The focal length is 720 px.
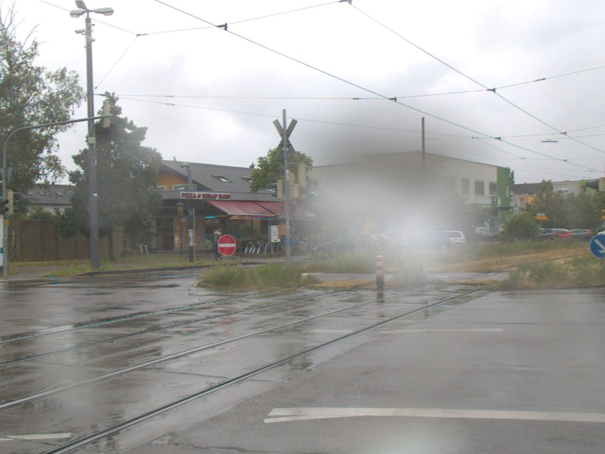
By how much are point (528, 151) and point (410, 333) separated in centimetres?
998

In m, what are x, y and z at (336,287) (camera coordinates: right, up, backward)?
(0.90, -1.50, -18.68)

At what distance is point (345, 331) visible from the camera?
10.8m

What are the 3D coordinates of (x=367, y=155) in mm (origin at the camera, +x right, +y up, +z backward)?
(7097, 7485, -78518)

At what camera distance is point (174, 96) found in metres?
28.2

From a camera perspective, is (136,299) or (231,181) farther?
(231,181)

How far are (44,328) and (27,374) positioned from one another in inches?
155

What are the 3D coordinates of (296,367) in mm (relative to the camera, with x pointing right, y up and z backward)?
(-64, -1505, -8047)

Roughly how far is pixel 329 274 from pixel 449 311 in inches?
426

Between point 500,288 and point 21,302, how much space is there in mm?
11007

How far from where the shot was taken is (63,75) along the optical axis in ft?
127

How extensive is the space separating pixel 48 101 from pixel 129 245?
10064mm

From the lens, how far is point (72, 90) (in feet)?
128

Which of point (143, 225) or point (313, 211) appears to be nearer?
point (143, 225)

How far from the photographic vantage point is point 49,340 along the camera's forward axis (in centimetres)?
1032

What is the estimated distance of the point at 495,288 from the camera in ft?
56.8

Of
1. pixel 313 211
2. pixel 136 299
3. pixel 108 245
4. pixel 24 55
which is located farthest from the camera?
pixel 313 211

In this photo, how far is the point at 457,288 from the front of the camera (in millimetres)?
19309

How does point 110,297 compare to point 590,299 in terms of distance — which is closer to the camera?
point 110,297

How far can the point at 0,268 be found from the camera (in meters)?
30.2

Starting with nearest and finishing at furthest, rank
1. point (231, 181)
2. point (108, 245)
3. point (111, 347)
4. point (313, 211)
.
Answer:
point (111, 347), point (231, 181), point (108, 245), point (313, 211)

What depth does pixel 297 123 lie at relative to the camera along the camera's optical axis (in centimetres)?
2355

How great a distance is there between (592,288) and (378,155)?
6095 centimetres
